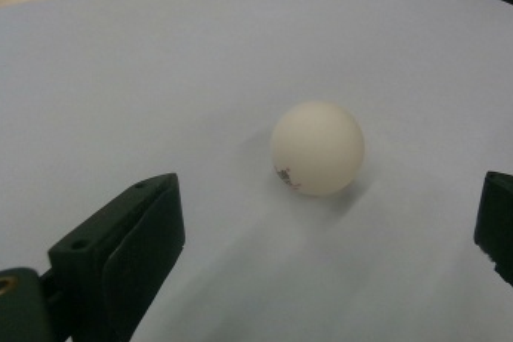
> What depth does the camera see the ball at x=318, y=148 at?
The ball at x=318, y=148 sits 4.8 inches from the camera.
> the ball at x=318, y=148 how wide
To grasp the ball at x=318, y=148, the gripper must open about 1.5 inches.
